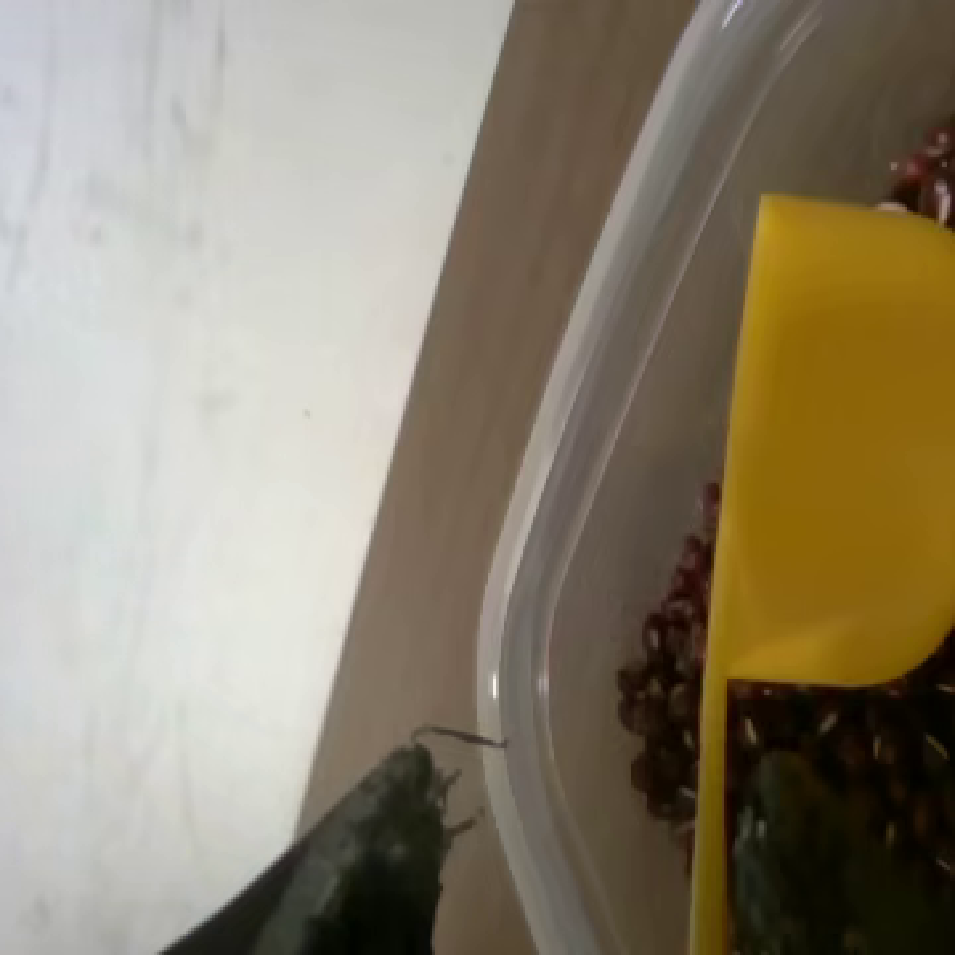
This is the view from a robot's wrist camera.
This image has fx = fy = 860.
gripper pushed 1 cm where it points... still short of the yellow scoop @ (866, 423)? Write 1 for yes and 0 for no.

1

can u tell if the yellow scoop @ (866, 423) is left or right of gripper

Right.

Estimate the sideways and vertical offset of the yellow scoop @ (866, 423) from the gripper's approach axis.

3.1 cm to the right; 3.5 cm up.

